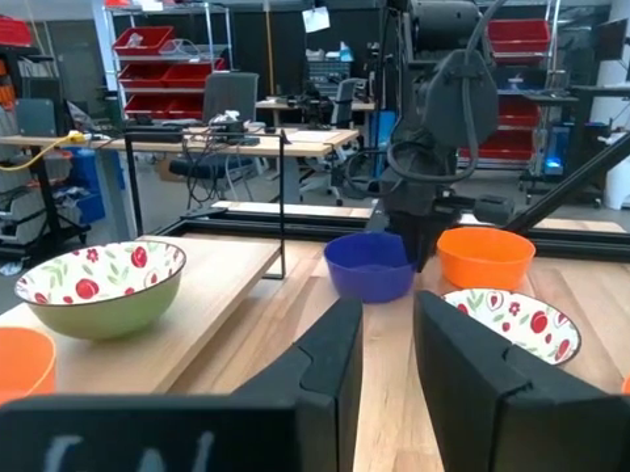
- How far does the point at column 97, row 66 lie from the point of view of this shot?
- 4.50 m
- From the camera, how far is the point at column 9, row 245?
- 2.72 m
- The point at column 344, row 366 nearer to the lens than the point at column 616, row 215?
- yes
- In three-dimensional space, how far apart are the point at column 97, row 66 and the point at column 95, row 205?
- 2.16 m
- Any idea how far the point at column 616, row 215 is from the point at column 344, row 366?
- 3.90 m
